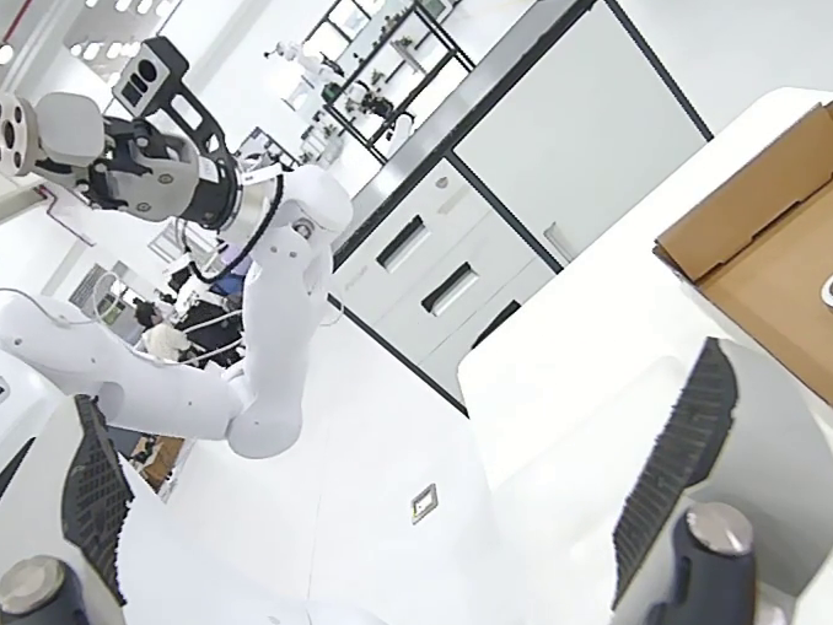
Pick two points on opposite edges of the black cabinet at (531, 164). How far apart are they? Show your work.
Actual size ≈ 71.9 cm
Edges: (369, 334), (648, 43)
Apparent size = √((648 - 369)² + (334 - 43)²) = 403 px
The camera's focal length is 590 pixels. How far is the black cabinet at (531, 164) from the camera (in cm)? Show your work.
Distance from the camera = focal length × actual size / apparent size = 590 × 71.9 / 403 = 105.3 cm
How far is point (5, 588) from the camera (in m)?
0.079
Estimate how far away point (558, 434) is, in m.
0.673
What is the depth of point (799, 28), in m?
2.119
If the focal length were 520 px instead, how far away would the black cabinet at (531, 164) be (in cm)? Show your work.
Distance from the camera = focal length × actual size / apparent size = 520 × 71.9 / 403 = 92.8 cm
